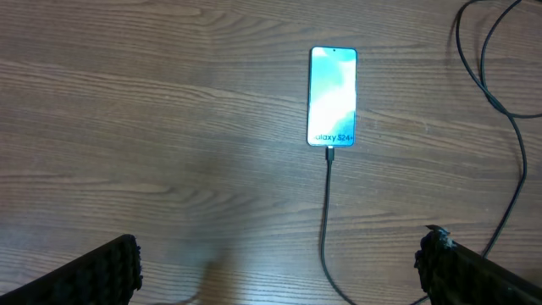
Query: Depth to point [248, 65], please. In inches, please. Roughly is fine. Format: JSON
Result: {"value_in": 17}
Query: Depth estimate for point [168, 240], please. In inches, please. Roughly is fine. Format: JSON
Result: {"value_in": 17}
Query: Estimate the camera's range to point [318, 226]. In inches, please. Roughly is fine. Format: JSON
Result: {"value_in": 18}
Query: distance camera point [208, 122]
In inches, please. Roughly is fine. Format: JSON
Result: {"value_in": 17}
Query: What is the depth value of point [82, 231] in inches? Roughly is fine. Format: JSON
Result: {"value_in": 17}
Query: Is point [374, 91] in excess of 40 inches from the lens? Format: JSON
Result: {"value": false}
Query: Point [269, 280] is how far from the camera in inches? Roughly is fine. Format: JSON
Result: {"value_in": 17}
